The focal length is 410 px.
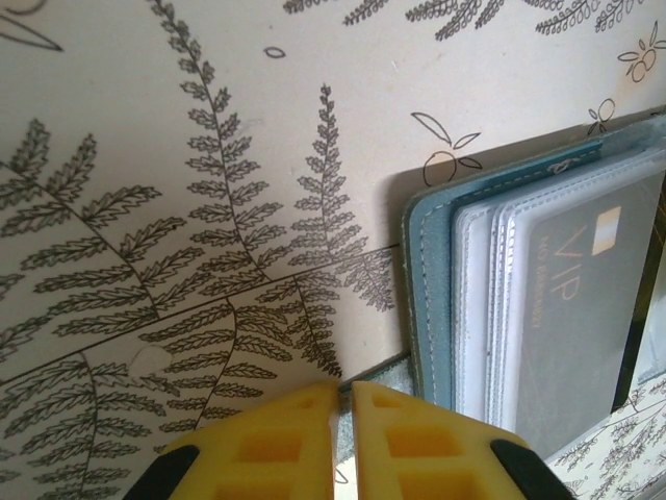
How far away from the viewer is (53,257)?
0.060m

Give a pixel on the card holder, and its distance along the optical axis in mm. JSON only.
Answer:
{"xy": [429, 302], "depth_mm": 89}

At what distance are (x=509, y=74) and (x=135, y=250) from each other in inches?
3.17

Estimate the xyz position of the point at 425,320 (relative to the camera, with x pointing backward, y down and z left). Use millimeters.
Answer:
(-91, 16, -20)

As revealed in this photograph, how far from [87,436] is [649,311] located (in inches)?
6.02

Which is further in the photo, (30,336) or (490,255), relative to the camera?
(490,255)

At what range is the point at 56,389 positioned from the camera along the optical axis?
0.067 metres

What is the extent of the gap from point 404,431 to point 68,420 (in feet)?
0.193

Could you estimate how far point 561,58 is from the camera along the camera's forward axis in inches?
3.52

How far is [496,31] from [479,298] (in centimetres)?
5.5

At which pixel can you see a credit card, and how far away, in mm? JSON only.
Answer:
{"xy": [583, 344], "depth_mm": 111}

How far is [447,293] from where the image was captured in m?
0.090

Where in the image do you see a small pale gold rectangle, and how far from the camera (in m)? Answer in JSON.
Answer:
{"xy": [604, 229], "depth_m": 0.096}

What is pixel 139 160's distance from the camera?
61 mm

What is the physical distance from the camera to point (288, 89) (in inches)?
2.63

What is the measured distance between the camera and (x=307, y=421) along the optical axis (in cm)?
7.2

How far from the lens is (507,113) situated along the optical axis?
0.289 ft

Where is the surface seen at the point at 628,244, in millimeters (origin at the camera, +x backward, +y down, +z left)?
(-103, -2, -75)

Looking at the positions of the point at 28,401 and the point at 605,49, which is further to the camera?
the point at 605,49
